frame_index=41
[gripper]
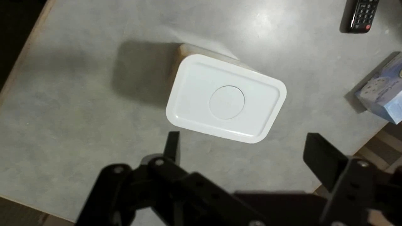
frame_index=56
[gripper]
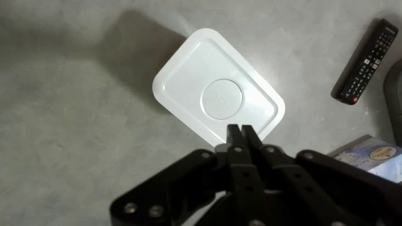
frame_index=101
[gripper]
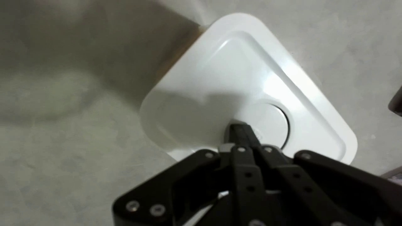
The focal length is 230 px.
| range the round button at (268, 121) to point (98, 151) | 258 mm |
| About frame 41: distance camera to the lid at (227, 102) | 319 mm |
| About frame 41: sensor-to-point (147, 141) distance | 514 mm |
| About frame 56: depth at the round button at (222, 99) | 279 mm |
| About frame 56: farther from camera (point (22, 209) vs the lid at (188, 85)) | Point (22, 209) |
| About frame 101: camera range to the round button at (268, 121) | 174 mm |
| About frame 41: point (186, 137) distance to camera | 526 mm |
